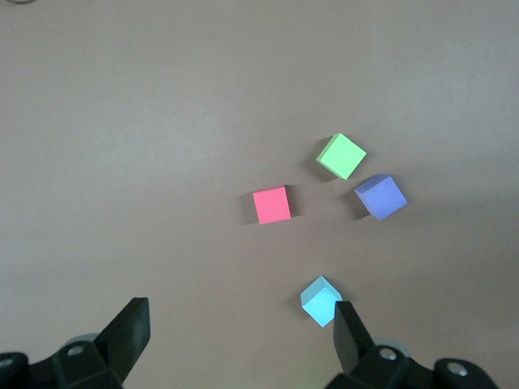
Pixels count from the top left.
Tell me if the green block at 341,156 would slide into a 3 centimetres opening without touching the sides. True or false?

false

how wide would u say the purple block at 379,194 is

~6.6 centimetres

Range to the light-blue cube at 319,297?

~60.6 centimetres

